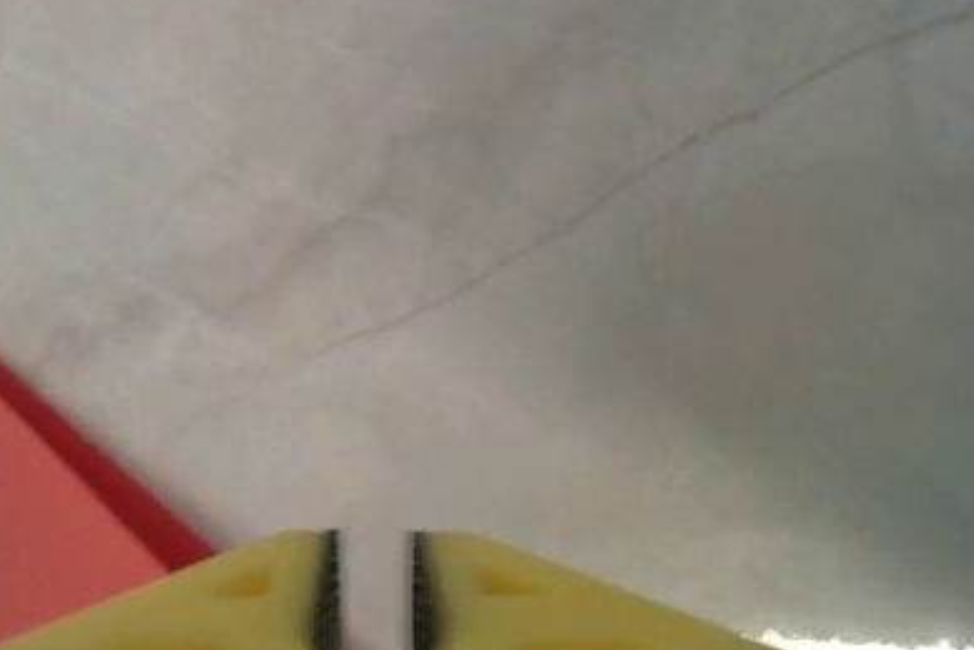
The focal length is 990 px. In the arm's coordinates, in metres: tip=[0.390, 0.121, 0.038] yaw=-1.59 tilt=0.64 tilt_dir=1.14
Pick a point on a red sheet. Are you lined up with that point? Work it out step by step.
Red sheet: at (33, 535)
Spot straight below the gripper: (509, 465)
Offset right in the image: about -0.095 m
Offset up in the image: about -0.041 m
Image right, in the arm's axes = (cos(yaw), sin(yaw)) = (cos(-1.59), sin(-1.59)) = (-0.019, -1.000)
Image up, in the arm's axes = (-sin(yaw), cos(yaw)) = (1.000, -0.019)
Move = offset right * image right + offset up * image up = -0.095 * (-0.019, -1.000) + (-0.041) * (1.000, -0.019) = (-0.039, 0.096) m
New position = tip + move = (0.390, 0.121) + (-0.039, 0.096) = (0.351, 0.217) m
Length of the move = sqrt((-0.039)^2 + 0.096^2) = 0.104 m
Lined up (within 0.02 m)? 0.104 >= 0.02, so no
